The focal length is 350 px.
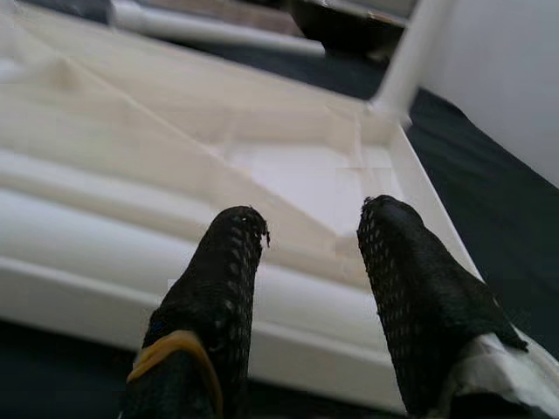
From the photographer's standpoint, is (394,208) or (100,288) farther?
(100,288)

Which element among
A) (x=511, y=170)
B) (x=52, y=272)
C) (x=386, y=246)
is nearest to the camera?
(x=386, y=246)

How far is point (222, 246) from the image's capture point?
0.08 m

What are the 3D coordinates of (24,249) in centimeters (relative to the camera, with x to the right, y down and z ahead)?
(-9.9, 1.7, 13.7)

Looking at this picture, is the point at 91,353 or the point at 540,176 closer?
the point at 91,353

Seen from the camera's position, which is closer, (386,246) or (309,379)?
(386,246)

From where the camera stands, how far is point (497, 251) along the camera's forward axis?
29.8 cm

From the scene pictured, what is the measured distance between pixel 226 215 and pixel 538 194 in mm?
478

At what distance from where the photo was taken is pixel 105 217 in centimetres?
16.1

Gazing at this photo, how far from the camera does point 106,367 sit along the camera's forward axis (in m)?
0.14

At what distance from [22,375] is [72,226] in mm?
58

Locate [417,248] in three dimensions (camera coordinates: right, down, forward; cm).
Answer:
(2.6, 0.8, 6.9)

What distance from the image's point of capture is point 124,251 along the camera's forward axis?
14.8 centimetres

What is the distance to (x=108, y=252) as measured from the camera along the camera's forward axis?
146mm

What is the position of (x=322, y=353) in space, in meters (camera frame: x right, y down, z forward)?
(0.017, 0.060, 0.146)

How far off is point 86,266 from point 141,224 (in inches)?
1.25

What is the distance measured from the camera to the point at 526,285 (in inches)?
10.51

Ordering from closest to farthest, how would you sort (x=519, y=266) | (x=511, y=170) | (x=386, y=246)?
(x=386, y=246)
(x=519, y=266)
(x=511, y=170)

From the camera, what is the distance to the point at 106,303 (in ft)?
0.46

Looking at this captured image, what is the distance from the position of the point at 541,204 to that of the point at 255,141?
342mm

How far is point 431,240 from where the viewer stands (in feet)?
0.24

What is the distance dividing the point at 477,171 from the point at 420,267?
17.97 inches

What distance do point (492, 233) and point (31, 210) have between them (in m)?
0.34
